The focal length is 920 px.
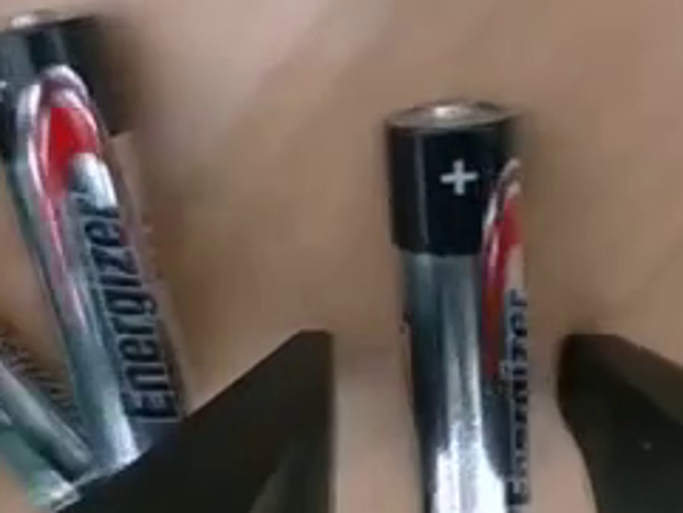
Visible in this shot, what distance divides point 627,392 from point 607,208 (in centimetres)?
2.1

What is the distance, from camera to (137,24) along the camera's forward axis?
0.323 ft

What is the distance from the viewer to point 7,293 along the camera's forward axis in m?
0.11

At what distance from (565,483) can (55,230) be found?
6.6cm

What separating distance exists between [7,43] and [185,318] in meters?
0.04

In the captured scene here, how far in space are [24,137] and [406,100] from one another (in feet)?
0.13

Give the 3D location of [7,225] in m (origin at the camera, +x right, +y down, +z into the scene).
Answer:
(-0.039, -0.004, 0.109)

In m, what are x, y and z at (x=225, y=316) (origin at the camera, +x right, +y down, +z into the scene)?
(-0.013, 0.007, 0.109)

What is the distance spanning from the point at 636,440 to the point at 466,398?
1.9 centimetres

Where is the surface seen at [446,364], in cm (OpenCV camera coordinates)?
(1.1, 1.1, 9.7)

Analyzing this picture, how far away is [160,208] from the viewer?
4.15 inches

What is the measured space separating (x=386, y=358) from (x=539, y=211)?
2.5 centimetres

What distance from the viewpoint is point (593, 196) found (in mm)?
98

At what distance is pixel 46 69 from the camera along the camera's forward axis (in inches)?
3.64

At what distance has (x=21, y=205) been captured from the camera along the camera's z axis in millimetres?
98

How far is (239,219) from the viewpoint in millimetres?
105

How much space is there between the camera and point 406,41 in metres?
0.10

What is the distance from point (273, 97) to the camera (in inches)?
3.91
